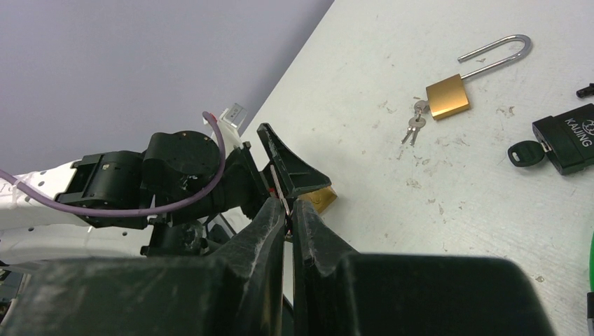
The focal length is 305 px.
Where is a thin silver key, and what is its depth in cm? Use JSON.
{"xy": [280, 187], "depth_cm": 37.5}
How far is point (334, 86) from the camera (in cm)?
59.4
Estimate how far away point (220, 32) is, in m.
0.687
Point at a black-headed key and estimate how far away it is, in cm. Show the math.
Position in the image: (522, 152)
Opposite edges: (522, 141), (530, 165)
Span in the image = √((530 - 522)² + (165 - 141)²) = 25 px
True span ≈ 2.5 cm
Depth = focal length · true span / span in the image = 305 · 2.5 / 25 = 30.5 cm
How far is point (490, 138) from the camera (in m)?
0.347
